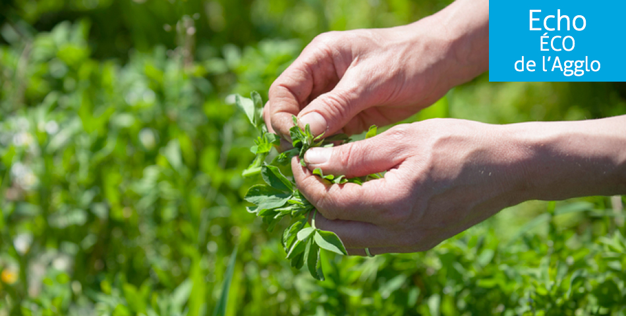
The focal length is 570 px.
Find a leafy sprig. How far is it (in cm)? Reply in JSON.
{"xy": [286, 190], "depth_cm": 36.3}
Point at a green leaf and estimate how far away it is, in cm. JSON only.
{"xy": [267, 197], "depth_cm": 35.7}
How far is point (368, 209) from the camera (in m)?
0.341
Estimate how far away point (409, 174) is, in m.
0.338
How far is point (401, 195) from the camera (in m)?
0.336
